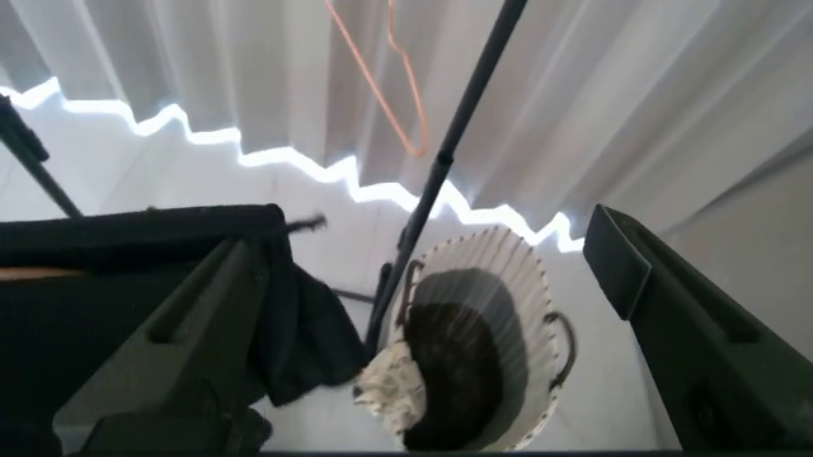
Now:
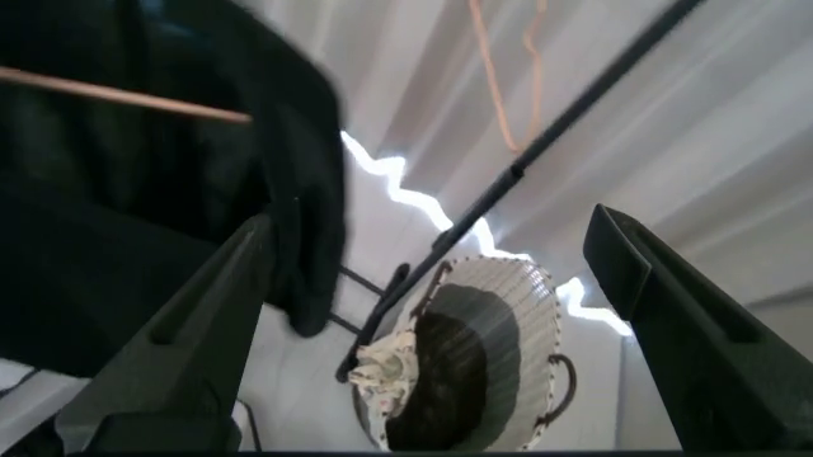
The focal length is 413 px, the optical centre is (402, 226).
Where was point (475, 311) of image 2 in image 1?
[466, 290]
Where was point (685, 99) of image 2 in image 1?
[603, 19]
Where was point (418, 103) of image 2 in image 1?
[347, 101]
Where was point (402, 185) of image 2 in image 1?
[361, 184]
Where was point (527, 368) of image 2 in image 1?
[529, 332]
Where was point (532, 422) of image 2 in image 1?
[547, 385]
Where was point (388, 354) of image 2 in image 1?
[383, 375]
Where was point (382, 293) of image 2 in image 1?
[374, 300]
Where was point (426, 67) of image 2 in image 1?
[341, 64]
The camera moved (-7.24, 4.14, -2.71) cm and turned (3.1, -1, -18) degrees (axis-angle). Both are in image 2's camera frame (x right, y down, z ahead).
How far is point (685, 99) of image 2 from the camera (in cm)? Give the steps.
In image 1: (603, 19)
Lens distortion: small
Without the rotation = (603, 19) rotated by (-3.1, 1, 18) degrees = (658, 116)
Disparity in x = 658 - 685 = -27 px
Pixels from centre = 658 - 402 = 256 px
Depth = (focal length · move right - pixels from centre · move ahead) / disparity = (413 · (-7.24) - 256 · (-2.71)) / (-27) = (-2990.12 - (-693.76)) / (-27) = -2296.36 / (-27) = 85.1 cm
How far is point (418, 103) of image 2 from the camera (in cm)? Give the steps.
In image 1: (347, 101)
Lens distortion: small
Without the rotation = (347, 101) rotated by (-3.1, 1, 18) degrees = (392, 115)
Disparity in x = 392 - 418 = -26 px
Pixels from centre = 392 - 402 = -10 px
Depth = (focal length · move right - pixels from centre · move ahead) / disparity = (413 · (-7.24) - (-10) · (-2.71)) / (-26) = (-2990.12 - 27.1) / (-26) = -3017.22 / (-26) = 116.0 cm
